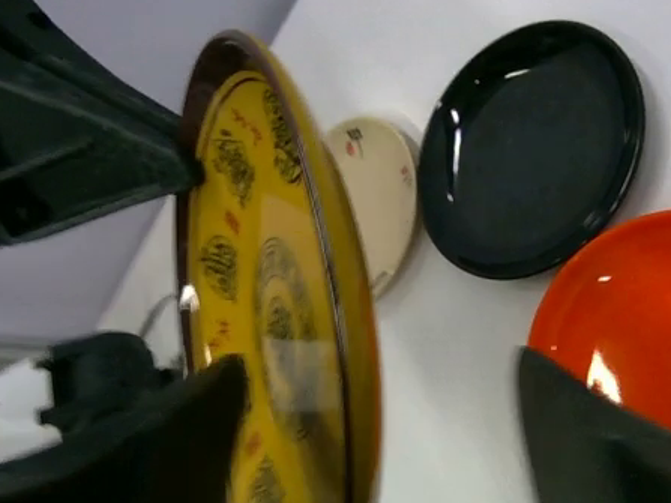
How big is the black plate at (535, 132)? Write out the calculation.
Real size ≈ 14.5 cm
Edge pixels: (470, 272), (592, 27)
Size in pixels = √((592 - 470)² + (272 - 27)²) = 274 px
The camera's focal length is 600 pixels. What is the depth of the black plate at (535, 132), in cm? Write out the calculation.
Distance = focal length · real size / size in pixels = 600 · 14.5 / 274 = 31.8 cm
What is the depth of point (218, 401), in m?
0.124
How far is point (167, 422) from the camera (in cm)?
9.8
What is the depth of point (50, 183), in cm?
18.6
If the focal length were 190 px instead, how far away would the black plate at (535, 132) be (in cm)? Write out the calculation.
Distance = focal length · real size / size in pixels = 190 · 14.5 / 274 = 10.1 cm
